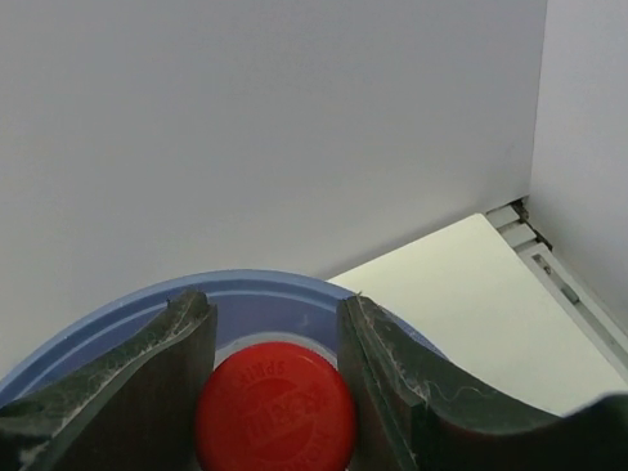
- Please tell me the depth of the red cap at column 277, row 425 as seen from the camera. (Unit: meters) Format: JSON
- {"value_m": 0.097}
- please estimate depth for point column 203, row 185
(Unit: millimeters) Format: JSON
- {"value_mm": 458}
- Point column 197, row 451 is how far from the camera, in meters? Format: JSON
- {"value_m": 0.098}
